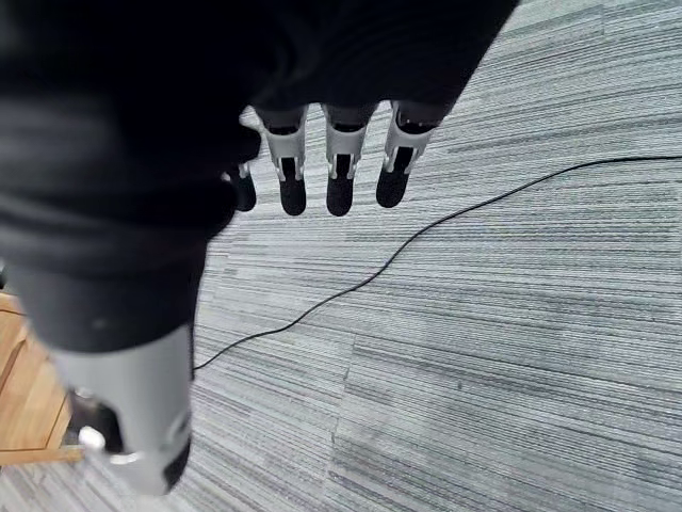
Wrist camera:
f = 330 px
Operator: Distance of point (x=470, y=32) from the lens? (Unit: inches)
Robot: Roughly 2.8 in.
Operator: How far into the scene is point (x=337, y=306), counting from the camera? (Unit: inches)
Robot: It's roughly 25.3 in from the lens.
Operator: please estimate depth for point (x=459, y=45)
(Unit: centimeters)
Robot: Close to 7.3 cm.
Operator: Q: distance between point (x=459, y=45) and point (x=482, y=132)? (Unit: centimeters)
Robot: The distance is about 61.5 cm.
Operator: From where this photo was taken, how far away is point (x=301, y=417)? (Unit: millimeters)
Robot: Estimated at 602 mm.
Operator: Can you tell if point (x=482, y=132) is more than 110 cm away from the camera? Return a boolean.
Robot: false
